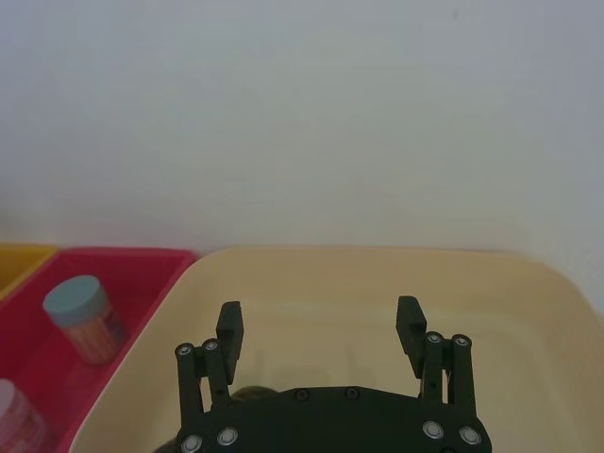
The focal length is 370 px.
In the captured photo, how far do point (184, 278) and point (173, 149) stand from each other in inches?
5.04

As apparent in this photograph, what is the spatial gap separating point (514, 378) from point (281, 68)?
0.335m

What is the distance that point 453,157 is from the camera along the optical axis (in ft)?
1.052

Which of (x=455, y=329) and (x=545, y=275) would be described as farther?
(x=455, y=329)

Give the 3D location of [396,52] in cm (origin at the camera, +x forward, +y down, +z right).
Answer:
(28.0, -13.2, 7.1)

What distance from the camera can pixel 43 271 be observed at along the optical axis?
0.410 metres

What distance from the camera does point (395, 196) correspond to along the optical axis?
0.352 m

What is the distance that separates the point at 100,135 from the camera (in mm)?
371

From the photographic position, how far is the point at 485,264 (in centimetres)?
35.0

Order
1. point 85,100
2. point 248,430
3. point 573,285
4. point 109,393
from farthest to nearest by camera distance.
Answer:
point 85,100 → point 573,285 → point 109,393 → point 248,430

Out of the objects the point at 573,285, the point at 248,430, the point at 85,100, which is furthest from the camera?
the point at 85,100

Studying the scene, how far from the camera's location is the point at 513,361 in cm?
33.7

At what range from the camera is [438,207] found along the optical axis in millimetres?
351

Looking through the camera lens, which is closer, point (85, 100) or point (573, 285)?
point (573, 285)

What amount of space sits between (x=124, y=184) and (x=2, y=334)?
0.187 metres

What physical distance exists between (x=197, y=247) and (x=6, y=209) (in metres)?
0.247

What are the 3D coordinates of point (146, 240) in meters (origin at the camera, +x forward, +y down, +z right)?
(0.439, 0.016, -0.186)

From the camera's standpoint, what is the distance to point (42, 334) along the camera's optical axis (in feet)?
1.318

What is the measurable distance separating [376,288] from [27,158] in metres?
0.403

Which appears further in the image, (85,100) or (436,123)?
(85,100)

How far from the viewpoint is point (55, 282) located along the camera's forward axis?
0.422m

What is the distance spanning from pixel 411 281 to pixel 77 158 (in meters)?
0.372

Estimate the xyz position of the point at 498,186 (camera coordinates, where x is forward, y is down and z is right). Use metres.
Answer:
(0.329, -0.036, 0.174)
